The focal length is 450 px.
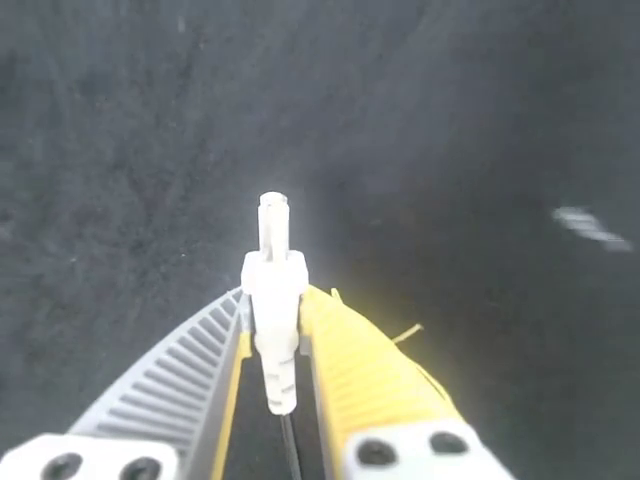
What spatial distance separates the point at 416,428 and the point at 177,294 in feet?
0.31

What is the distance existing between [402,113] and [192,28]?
0.219 ft

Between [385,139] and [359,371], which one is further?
[385,139]

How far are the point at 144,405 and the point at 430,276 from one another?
104 millimetres

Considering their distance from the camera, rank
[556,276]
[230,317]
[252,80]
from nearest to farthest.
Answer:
[230,317] → [252,80] → [556,276]

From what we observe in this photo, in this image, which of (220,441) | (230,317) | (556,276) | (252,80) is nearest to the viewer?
(220,441)

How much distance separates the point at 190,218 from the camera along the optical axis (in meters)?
0.14

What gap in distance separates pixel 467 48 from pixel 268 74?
0.06 meters

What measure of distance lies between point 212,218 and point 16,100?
0.06 meters

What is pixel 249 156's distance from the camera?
14.0cm

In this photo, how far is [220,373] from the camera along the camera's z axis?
0.305 feet

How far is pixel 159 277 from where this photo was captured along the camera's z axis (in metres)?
0.15

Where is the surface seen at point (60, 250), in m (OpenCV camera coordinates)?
(-0.077, 0.006, 0.141)

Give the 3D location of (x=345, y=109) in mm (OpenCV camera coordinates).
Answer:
(11, -38, 140)

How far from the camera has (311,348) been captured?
0.358ft

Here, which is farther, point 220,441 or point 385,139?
point 385,139

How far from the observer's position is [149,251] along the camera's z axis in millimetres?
145

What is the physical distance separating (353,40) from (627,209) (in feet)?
0.36

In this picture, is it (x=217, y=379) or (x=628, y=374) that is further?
(x=628, y=374)

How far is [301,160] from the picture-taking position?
142 mm

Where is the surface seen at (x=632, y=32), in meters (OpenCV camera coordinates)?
(0.102, -0.063, 0.142)

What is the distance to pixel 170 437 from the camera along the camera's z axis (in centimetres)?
7.7

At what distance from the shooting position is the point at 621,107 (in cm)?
14.8
